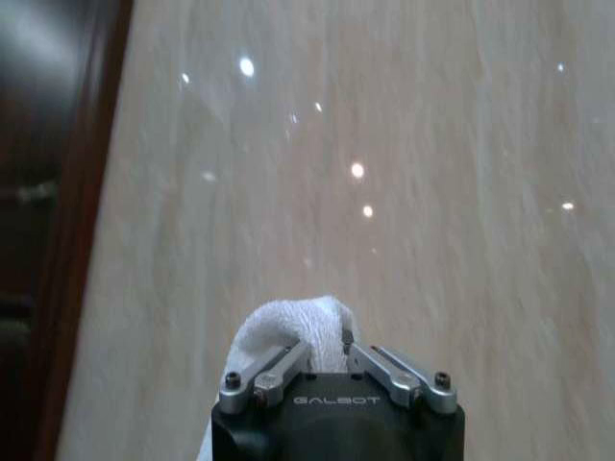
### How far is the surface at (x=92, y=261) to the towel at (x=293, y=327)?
about 24.0 centimeters

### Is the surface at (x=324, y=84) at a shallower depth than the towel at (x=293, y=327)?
no

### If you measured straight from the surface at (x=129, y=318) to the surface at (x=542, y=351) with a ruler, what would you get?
about 34.8 centimeters

